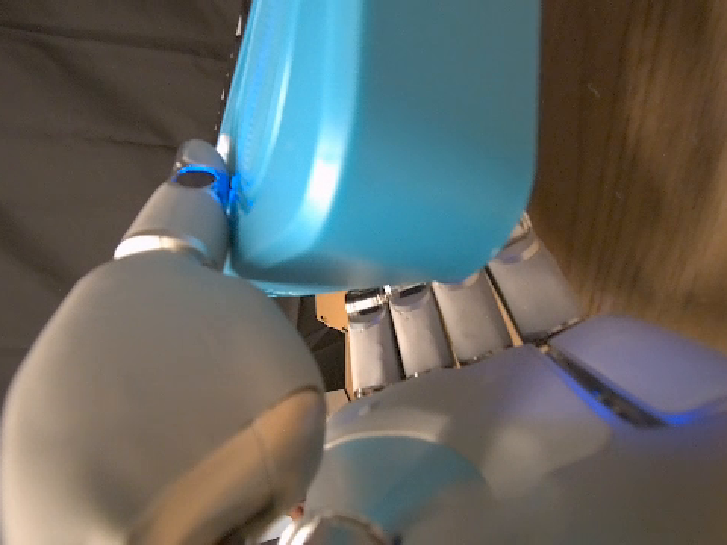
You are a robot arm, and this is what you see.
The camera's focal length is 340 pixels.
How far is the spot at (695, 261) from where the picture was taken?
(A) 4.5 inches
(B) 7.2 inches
A
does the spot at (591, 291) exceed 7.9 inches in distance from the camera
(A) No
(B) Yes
A
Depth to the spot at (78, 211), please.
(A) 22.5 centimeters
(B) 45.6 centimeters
B
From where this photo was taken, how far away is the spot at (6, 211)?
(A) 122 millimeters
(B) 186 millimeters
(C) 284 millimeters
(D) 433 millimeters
D
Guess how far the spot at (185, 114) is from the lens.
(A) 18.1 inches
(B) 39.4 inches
A
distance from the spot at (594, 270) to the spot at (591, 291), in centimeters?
0.9 centimeters
